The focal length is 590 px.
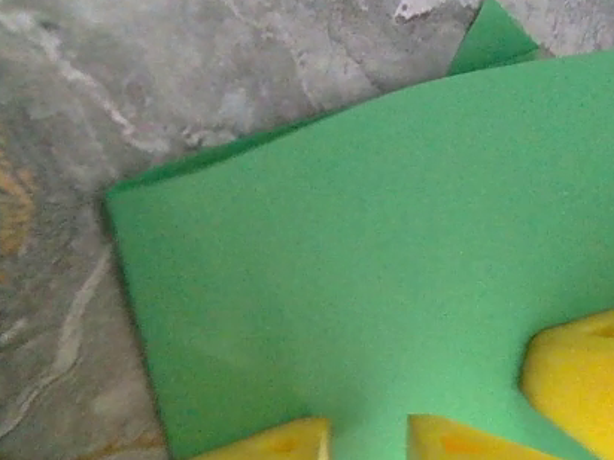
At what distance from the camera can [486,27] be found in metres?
0.10

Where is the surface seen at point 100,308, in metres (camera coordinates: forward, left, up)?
(0.064, 0.022, -0.008)

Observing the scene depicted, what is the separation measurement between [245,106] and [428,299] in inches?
1.85

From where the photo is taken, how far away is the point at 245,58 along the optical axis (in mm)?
68

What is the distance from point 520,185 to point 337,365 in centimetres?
4.2

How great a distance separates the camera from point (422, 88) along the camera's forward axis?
0.09 m

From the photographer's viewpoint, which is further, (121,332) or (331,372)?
(331,372)

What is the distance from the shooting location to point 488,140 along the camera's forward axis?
0.305 ft

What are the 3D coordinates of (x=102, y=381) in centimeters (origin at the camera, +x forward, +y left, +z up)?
(6.6, 2.2, -1.7)

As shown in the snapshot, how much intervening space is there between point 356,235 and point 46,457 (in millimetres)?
47

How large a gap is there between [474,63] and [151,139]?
63 millimetres

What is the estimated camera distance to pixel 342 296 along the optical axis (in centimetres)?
8.7

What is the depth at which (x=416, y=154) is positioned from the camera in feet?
0.29

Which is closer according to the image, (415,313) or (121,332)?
(121,332)

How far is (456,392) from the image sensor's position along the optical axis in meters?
0.10

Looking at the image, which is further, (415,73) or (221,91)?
(415,73)

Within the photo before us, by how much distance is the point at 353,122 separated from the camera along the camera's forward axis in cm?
7.9

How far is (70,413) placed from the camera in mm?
65

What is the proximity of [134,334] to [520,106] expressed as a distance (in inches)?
2.60

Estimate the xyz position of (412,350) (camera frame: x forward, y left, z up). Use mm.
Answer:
(98, -18, -20)

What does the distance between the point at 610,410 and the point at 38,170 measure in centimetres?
9.7
